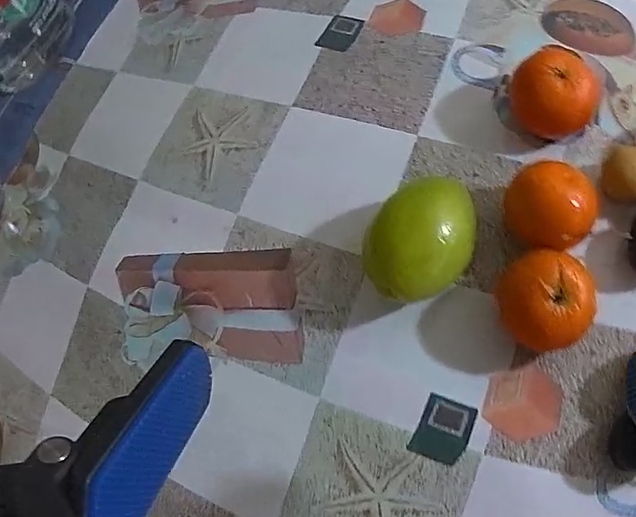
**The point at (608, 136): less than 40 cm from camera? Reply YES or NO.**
YES

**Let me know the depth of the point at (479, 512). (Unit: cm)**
~16.1 cm

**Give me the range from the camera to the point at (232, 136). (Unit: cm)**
~24.2 cm

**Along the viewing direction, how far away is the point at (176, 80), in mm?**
~266 mm

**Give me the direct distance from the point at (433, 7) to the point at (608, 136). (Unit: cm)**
~11.6 cm

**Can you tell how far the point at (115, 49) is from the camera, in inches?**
~11.5 in

